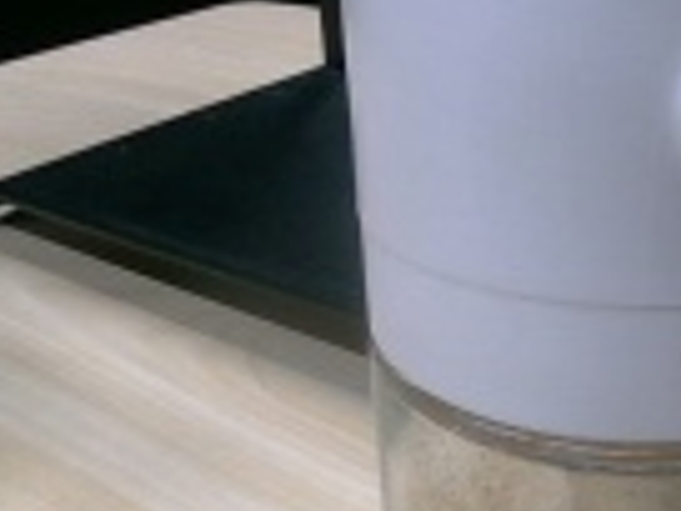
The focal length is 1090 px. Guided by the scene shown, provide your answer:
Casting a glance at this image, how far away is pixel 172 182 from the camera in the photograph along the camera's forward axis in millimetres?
398

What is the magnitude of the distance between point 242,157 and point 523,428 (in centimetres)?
32.2

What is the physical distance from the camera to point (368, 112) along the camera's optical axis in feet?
0.36

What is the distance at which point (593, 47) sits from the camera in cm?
9.0

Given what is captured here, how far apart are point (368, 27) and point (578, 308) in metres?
0.03

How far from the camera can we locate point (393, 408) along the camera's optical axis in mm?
125

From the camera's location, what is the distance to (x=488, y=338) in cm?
10.7

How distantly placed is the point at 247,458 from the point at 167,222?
128mm

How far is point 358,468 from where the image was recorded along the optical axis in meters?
0.25

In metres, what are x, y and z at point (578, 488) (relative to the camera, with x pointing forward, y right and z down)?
(0.110, 0.025, 0.024)

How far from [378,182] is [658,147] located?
30 mm

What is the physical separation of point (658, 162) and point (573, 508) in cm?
3.9

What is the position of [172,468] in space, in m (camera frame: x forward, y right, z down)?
(0.255, -0.039, 0.050)

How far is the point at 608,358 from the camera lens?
10.2 cm

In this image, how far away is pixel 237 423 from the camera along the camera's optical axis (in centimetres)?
27.1

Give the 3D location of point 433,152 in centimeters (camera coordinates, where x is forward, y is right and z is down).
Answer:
(10.2, 0.9, -1.0)

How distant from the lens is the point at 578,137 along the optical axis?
0.09m

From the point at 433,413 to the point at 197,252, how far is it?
0.23m
